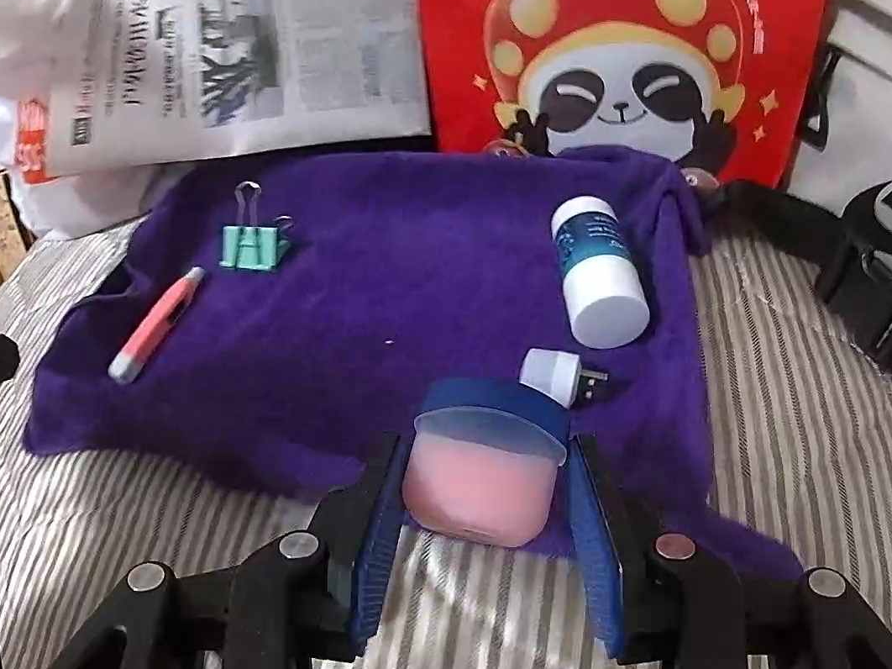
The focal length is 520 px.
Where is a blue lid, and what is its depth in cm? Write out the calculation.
Location: (516, 398)
Edge pixels: (428, 389), (569, 419)
Apparent span = √((569 − 428)² + (419 − 389)²) = 144 px
Real span ≈ 3.3 cm
Distance from the camera = focal length × real span ÷ apparent span = 520 × 3.3 ÷ 144 = 11.9 cm
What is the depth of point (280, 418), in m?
0.223
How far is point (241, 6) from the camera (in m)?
0.262
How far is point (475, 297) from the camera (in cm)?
26.6
